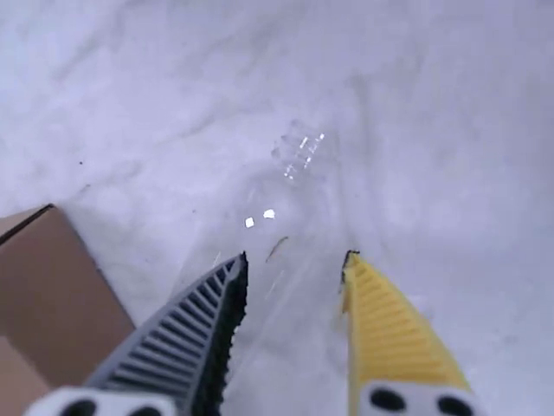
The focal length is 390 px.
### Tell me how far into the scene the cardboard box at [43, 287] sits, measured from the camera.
Close to 14 cm.

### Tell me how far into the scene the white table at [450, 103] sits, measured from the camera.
Close to 14 cm.

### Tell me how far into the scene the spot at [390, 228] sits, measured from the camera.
Close to 16 cm.

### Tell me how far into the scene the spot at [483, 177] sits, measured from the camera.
Close to 15 cm.

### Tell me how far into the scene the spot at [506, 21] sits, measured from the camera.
Close to 13 cm.

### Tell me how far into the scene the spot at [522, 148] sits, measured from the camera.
Close to 15 cm.

